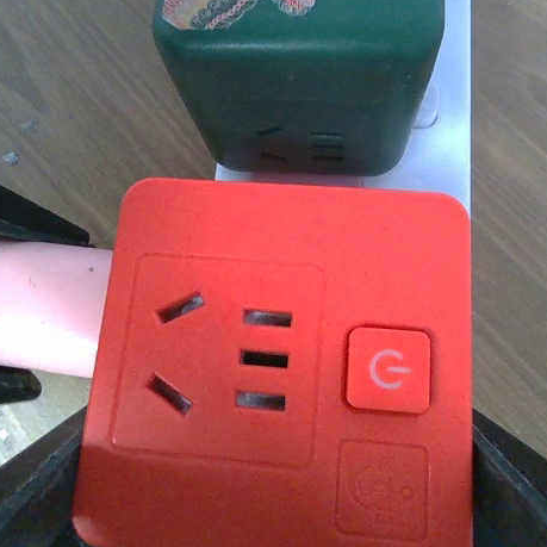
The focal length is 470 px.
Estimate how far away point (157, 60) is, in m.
0.190
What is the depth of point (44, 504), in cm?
6.2
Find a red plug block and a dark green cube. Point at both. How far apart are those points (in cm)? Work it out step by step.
Red plug block: at (281, 396), depth ≈ 7.1 cm
Dark green cube: at (299, 72), depth ≈ 9.0 cm
Difference in the image plane ≈ 5.7 cm
Depth difference = 9.0 - 7.1 = 1.9 cm
Total distance = √(difference in the image plane² + depth difference²) = √(5.7² + 1.9²) = 6.0 cm
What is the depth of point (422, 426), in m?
0.067
